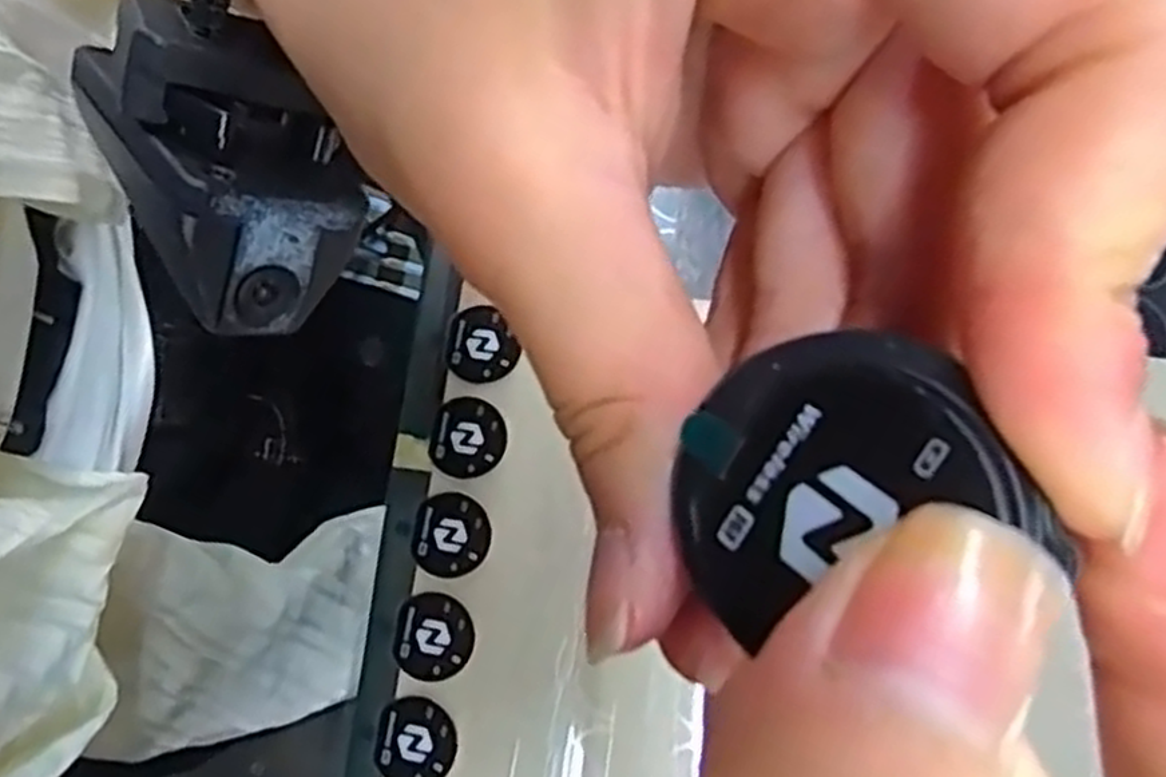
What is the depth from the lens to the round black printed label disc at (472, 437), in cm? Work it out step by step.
Opposite edges: (467, 396), (467, 479)
True span across the line of sight: about 2.4 cm
Apparent span = 479 - 396 = 83 px
Focal length: about 950 px
Distance from the camera = focal length * true span / apparent span = 950 * 2.4 / 83 = 27.5 cm
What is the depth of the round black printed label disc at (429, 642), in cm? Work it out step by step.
Opposite edges: (433, 592), (433, 681)
True span across the line of sight: about 2.6 cm
Apparent span = 681 - 592 = 89 px
Distance from the camera = focal length * true span / apparent span = 950 * 2.6 / 89 = 27.8 cm
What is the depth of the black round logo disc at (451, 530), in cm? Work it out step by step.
Opposite edges: (450, 492), (450, 578)
True span across the line of sight: about 2.5 cm
Apparent span = 578 - 492 = 86 px
Distance from the camera = focal length * true span / apparent span = 950 * 2.5 / 86 = 27.6 cm
